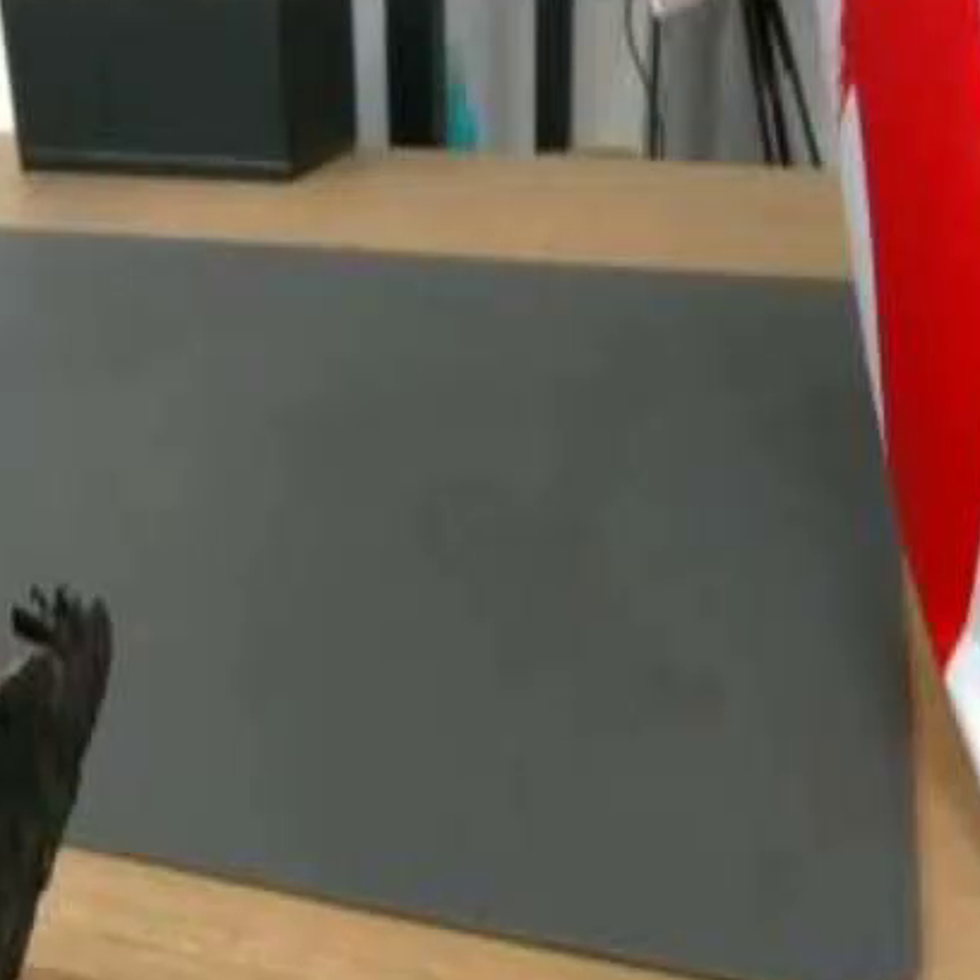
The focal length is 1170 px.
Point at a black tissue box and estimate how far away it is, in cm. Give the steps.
Location: (138, 68)
Endpoints: (11, 71), (352, 67)
Span in the image = √((352 - 11)² + (71 - 67)²) = 341 px
Physical span ≈ 22.7 cm
Depth = focal length × physical span / span in the image = 1170 × 22.7 / 341 = 77.9 cm
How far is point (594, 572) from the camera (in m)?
0.360
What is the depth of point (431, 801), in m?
0.275
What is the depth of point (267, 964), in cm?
23.6
